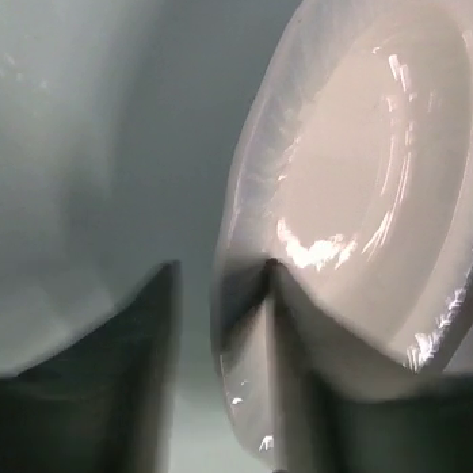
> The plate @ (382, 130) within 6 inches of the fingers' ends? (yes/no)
yes
